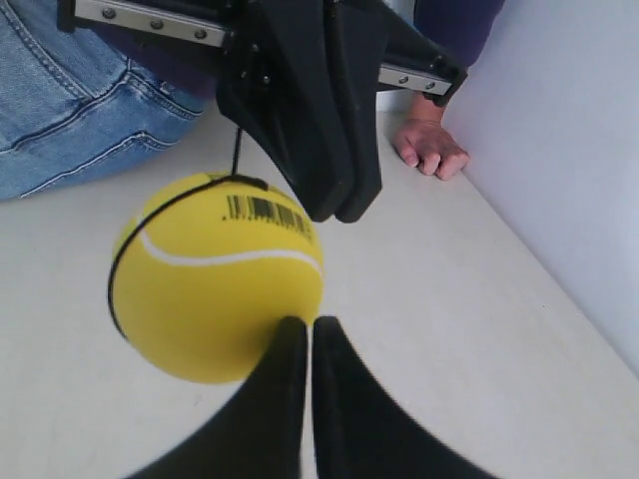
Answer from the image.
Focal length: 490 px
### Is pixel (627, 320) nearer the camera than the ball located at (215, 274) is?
No

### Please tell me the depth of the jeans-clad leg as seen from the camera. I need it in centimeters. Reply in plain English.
Maybe 46.3 centimeters.

